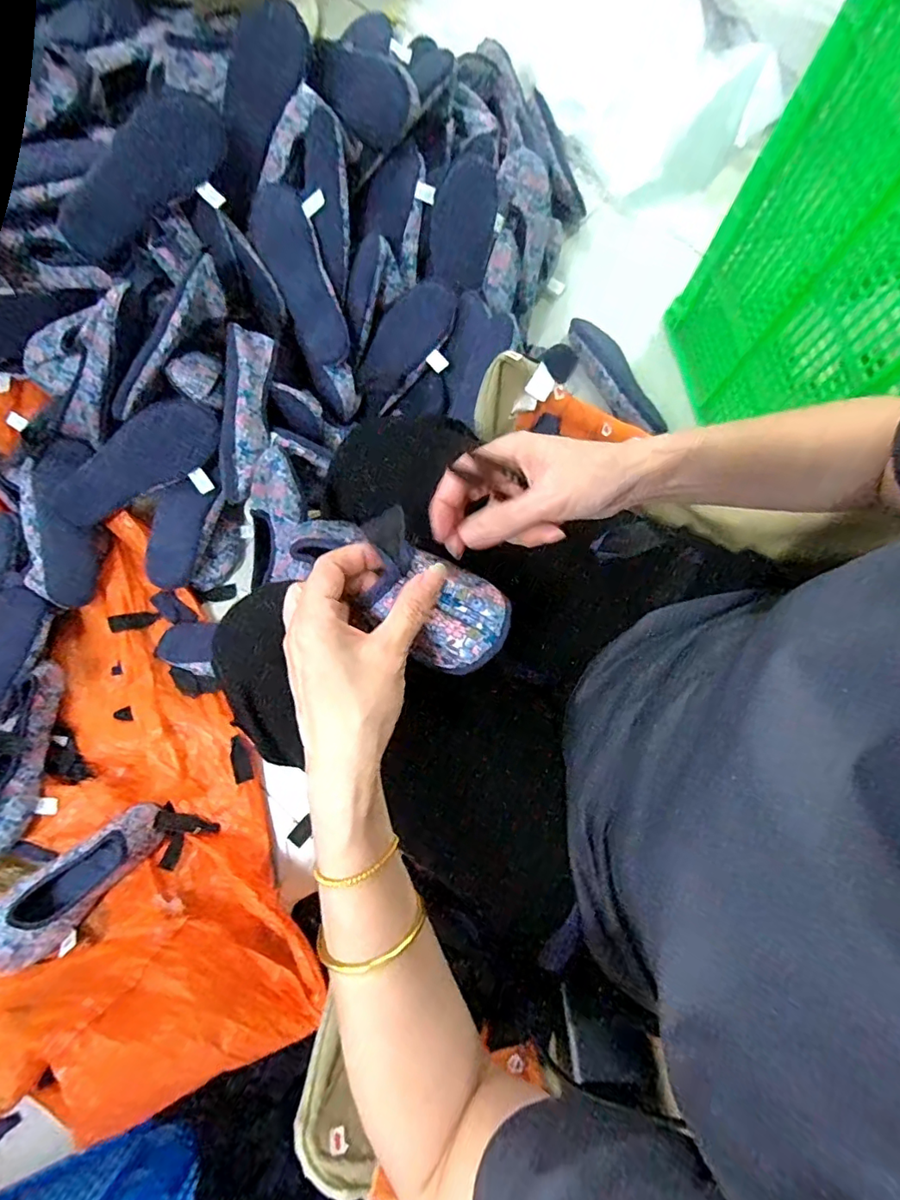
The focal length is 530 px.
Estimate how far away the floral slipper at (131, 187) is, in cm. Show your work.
Edges: (207, 101), (80, 255)
Real span across the line of sight ≈ 27.9 cm
Span in the image = √((207 - 80)² + (255 - 101)²) = 200 px
Depth = focal length · real span / span in the image = 530 · 27.9 / 200 = 73.9 cm
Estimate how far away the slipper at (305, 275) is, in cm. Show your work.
Edges: (262, 188), (335, 367)
Real span across the line of sight ≈ 29.0 cm
Span in the image = √((335 - 262)² + (367 - 188)²) = 193 px
Depth = focal length · real span / span in the image = 530 · 29.0 / 193 = 79.6 cm
